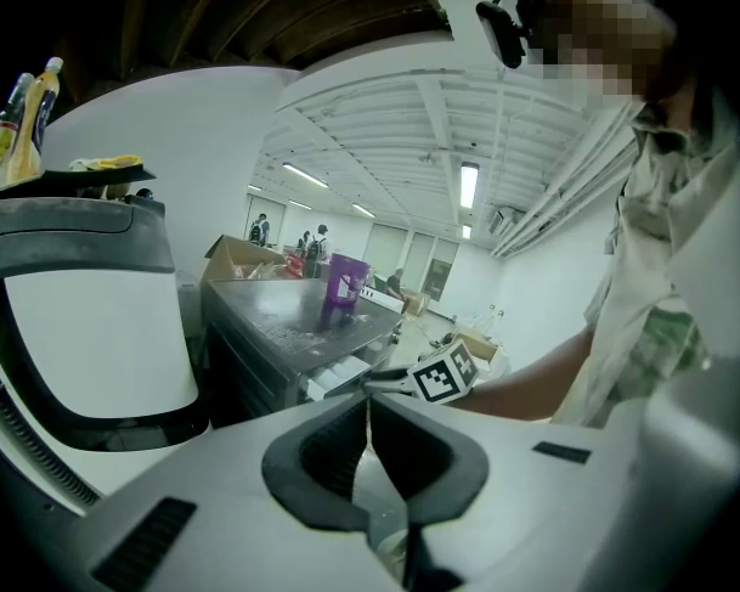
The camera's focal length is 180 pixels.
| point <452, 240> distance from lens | 196.5 in |
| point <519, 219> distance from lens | 104.7 in |
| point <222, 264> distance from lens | 34.0 in |
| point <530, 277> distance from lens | 106.3 in |
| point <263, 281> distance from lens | 27.4 in |
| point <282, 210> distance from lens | 188.4 in |
